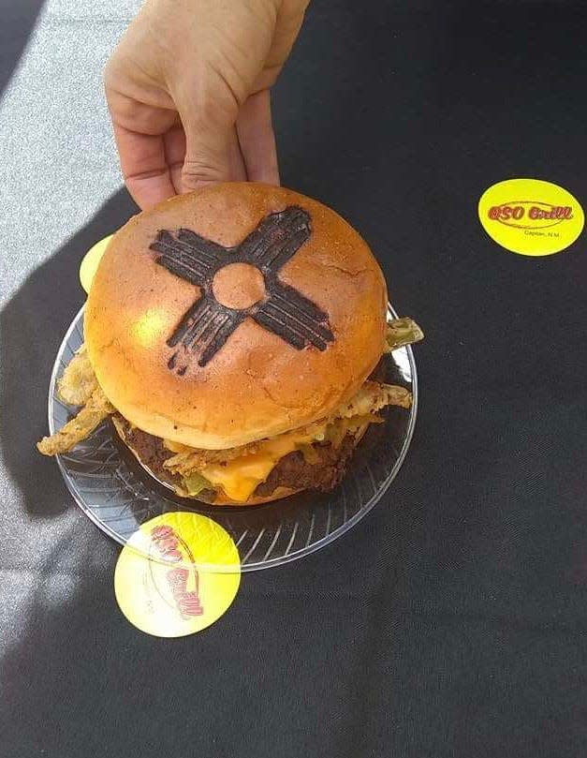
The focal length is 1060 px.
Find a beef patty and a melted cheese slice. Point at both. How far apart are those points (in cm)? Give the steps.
Beef patty: pixel (279, 473), depth ≈ 49.0 cm
Melted cheese slice: pixel (253, 466), depth ≈ 48.2 cm
Difference across the image ≈ 1.3 cm
Depth difference = 49.0 - 48.2 = 0.8 cm
Straight-line distance = √(difference across the image² + depth difference²) = √(1.3² + 0.8²) = 1.5 cm
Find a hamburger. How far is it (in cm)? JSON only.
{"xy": [234, 346], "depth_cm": 44.5}
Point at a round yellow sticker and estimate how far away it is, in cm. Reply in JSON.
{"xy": [177, 574], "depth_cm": 49.5}
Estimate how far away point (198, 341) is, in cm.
44.7
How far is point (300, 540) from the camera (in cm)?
50.0
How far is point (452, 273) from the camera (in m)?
0.585
